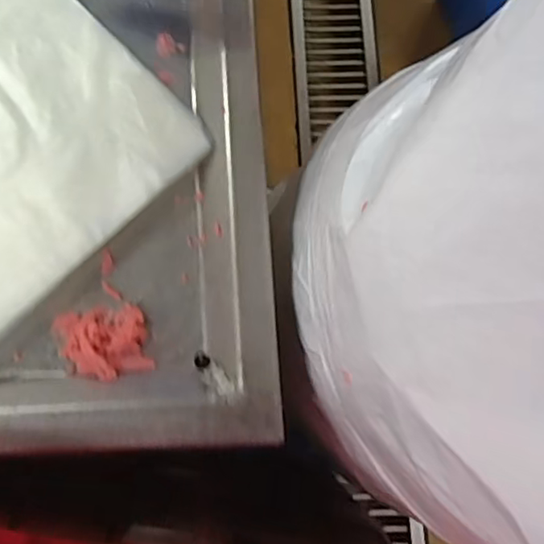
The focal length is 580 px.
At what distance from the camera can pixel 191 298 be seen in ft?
1.453

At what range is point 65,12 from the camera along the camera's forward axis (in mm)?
421

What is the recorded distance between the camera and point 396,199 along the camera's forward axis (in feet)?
0.823

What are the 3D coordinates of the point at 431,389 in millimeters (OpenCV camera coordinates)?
(59, 43, 245)

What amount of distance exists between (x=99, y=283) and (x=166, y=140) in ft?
0.398

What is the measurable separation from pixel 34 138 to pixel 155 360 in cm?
19.3

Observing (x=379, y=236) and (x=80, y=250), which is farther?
(x=80, y=250)

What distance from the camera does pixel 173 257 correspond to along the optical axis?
1.449 ft

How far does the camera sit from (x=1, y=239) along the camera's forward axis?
0.411 meters

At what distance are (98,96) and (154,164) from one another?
0.071 meters

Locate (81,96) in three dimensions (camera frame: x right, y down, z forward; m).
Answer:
(-0.148, -0.136, 0.420)

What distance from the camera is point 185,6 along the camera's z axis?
452 millimetres

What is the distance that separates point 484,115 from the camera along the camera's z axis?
0.662 ft

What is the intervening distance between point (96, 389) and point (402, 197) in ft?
0.910

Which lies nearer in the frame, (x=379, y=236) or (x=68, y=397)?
(x=379, y=236)

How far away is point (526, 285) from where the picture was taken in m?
0.199

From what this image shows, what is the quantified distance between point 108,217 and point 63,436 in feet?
0.508

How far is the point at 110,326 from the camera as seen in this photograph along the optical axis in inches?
16.70

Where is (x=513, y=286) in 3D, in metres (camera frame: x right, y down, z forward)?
(0.076, 0.003, 0.204)

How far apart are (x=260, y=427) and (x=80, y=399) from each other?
129 millimetres
